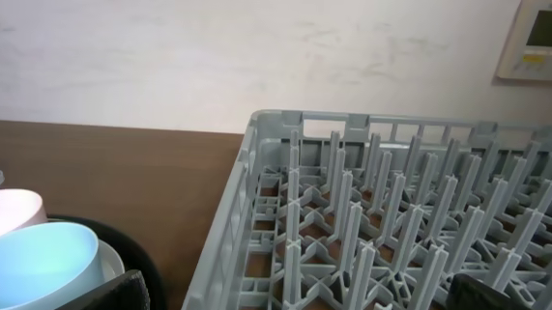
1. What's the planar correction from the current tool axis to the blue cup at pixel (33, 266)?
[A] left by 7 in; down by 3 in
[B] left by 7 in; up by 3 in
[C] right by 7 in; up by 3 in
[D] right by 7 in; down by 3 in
A
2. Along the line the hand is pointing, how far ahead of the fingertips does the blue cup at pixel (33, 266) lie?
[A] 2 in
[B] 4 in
B
